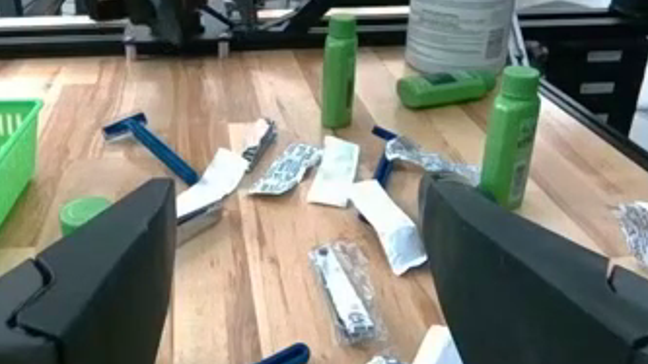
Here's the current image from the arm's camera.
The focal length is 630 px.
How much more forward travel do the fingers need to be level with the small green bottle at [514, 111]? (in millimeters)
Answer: 280 mm.
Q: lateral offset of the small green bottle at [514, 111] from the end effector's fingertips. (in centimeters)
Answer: 15.7 cm right.
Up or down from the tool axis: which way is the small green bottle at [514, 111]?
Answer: Down.
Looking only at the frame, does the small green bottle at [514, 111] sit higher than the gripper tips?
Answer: Yes.
